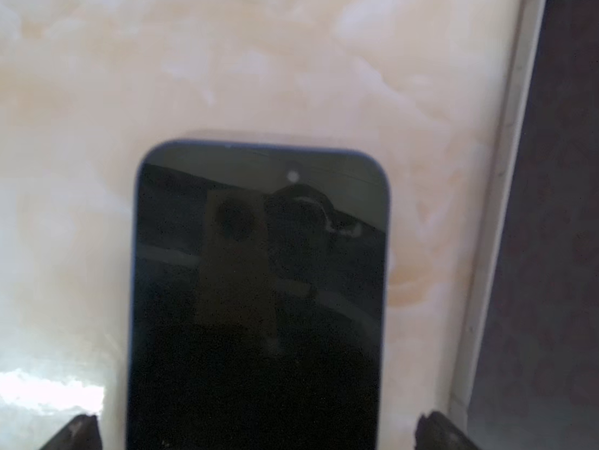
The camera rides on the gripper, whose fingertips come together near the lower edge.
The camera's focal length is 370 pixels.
Operator: displacement to the phone located at <261, 235>, fingertip origin, gripper axes
Round it.
Robot: 0cm right / 4cm up / 3cm forward
